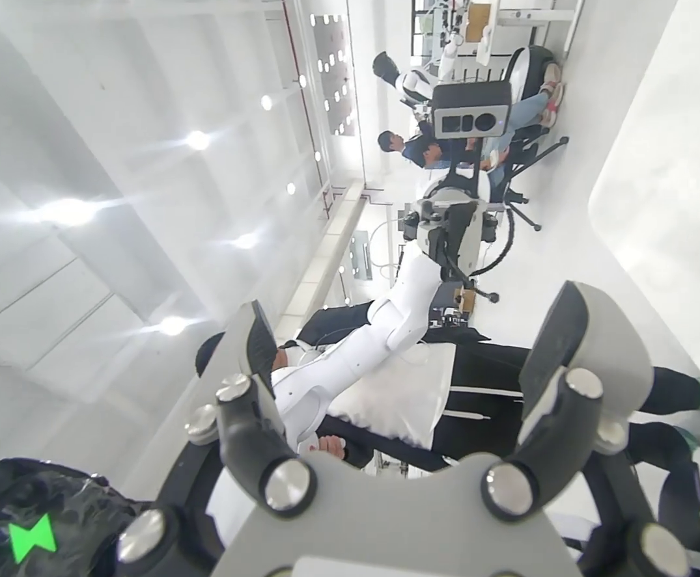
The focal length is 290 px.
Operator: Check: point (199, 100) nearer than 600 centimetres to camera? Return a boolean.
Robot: true
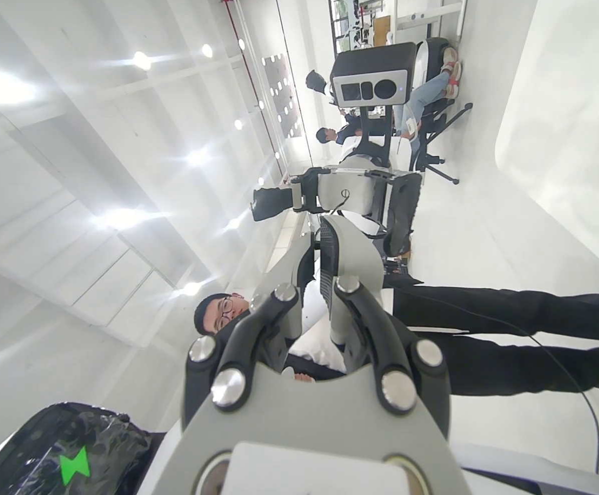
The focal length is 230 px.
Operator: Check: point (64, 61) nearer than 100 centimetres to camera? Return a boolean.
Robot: false
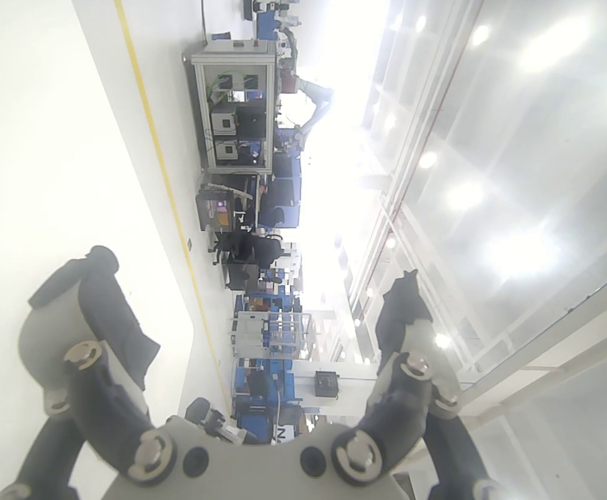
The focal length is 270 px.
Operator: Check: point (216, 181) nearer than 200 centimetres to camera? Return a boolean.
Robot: false
